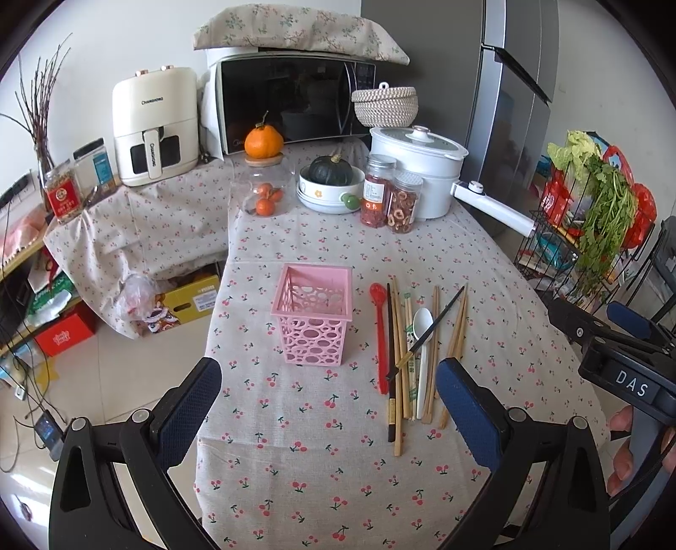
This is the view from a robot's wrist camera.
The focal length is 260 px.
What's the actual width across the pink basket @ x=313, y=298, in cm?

7.6 centimeters

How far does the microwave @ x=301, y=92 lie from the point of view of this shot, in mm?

530 millimeters

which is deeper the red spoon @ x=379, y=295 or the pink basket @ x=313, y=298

the red spoon

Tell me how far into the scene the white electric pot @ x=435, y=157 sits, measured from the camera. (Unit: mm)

447 millimeters

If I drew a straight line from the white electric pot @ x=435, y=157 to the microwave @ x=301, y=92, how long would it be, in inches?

15.0 inches

